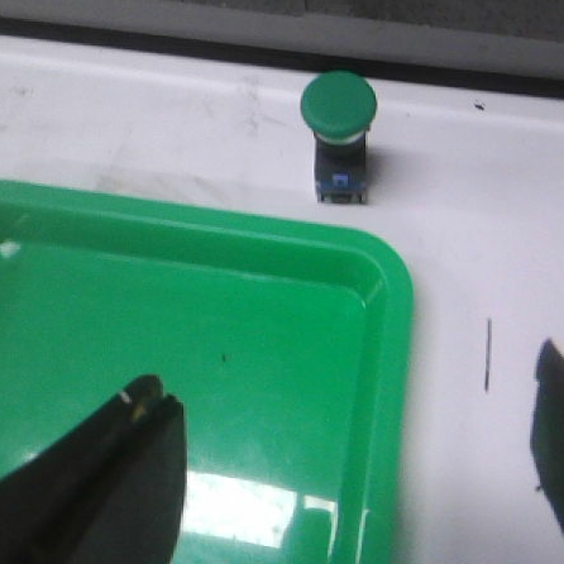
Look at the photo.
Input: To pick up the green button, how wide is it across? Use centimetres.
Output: 3.7
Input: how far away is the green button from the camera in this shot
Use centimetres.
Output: 30.6
